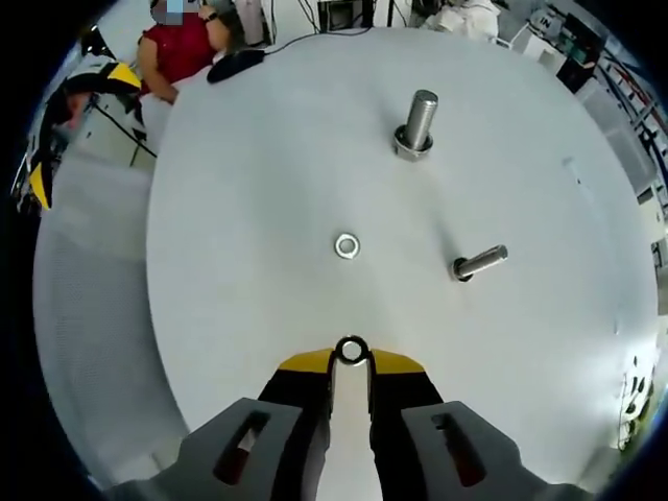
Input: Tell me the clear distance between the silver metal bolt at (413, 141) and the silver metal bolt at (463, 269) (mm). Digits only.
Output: 92
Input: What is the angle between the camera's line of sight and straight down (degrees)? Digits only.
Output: 16
